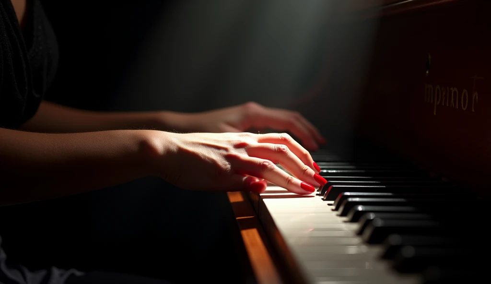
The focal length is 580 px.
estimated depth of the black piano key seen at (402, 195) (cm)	39.0
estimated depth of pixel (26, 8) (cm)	56.4
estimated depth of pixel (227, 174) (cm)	41.6
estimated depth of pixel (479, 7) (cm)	40.6
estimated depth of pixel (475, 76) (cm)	40.7
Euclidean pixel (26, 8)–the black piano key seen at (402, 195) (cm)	40.0
